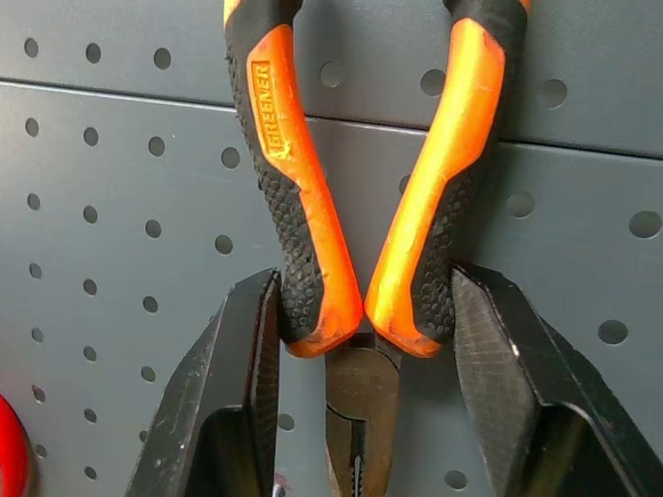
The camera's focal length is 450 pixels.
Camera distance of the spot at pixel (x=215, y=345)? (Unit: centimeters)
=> 7.3 centimeters.
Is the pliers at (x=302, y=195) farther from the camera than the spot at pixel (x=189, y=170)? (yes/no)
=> No.
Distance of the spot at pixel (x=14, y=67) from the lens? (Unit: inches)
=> 5.4 inches.
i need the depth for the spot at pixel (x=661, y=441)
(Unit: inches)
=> 4.0 inches.
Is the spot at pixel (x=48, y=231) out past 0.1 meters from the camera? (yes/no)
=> Yes.
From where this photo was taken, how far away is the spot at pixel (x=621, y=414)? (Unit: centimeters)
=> 6.3 centimeters.
